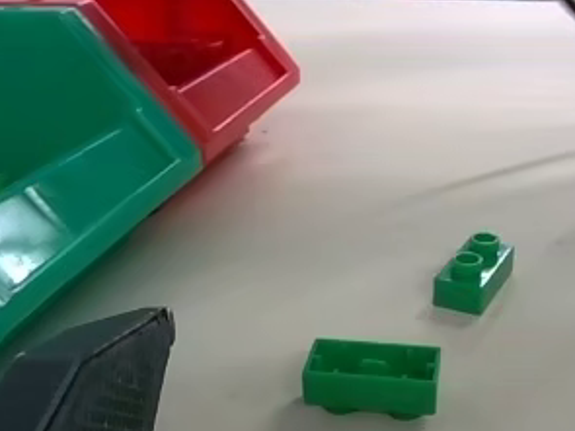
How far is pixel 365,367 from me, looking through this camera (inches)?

Approximately 7 in

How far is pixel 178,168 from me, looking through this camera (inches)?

Approximately 11 in

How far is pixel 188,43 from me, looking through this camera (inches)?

Approximately 15 in

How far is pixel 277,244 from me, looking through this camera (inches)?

Approximately 11 in

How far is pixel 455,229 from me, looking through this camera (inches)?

Approximately 11 in

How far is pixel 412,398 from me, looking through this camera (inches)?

Approximately 7 in

